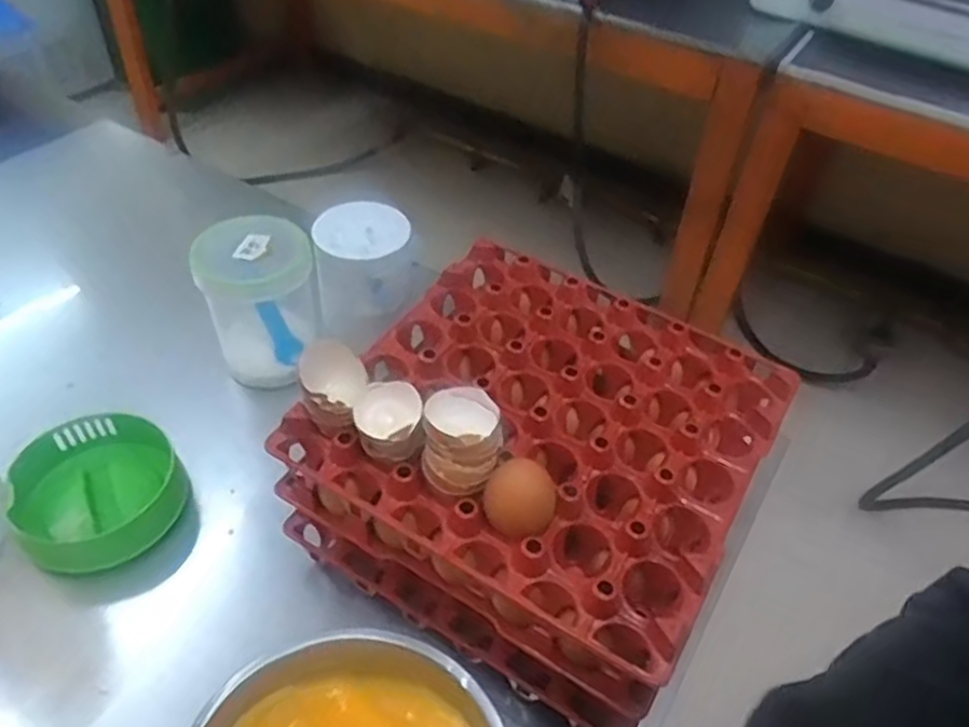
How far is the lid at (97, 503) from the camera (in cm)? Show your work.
Edges: (7, 493), (190, 493)
Physical size ≈ 14.8 cm
Size in the image = 190 - 7 = 183 px
Focal length ≈ 740 px
Distance = focal length * physical size / size in the image = 740 * 14.8 / 183 = 59.8 cm
